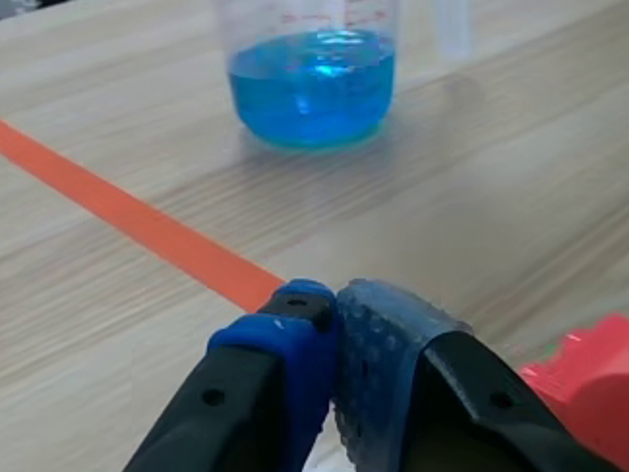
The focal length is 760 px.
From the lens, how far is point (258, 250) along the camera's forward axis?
0.277 meters

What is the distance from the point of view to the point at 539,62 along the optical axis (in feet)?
1.434

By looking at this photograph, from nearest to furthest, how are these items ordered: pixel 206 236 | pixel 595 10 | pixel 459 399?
pixel 459 399 → pixel 206 236 → pixel 595 10

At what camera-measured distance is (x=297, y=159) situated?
0.347 meters

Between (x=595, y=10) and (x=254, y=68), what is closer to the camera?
(x=254, y=68)

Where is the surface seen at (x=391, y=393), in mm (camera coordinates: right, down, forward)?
(11, 23, 108)

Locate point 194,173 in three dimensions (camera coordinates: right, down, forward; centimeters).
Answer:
(-5.4, -2.7, 34.2)

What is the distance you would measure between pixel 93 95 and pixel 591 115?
27.0 centimetres

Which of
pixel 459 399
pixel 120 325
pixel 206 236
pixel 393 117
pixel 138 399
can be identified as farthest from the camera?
pixel 393 117

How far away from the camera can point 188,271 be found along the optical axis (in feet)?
0.876

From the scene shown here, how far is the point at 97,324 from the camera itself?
0.243 metres

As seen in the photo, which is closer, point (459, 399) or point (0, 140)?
point (459, 399)

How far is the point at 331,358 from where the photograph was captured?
121 millimetres

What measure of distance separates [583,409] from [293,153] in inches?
9.05

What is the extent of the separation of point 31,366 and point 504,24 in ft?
1.293

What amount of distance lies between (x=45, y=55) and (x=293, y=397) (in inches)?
19.49

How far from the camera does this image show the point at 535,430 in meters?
0.083

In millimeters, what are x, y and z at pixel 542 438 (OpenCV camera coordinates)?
(24, 22, 81)

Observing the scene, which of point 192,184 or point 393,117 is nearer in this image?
point 192,184

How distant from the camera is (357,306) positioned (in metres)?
0.119

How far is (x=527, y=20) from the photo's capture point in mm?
516

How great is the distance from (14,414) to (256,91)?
0.190 meters
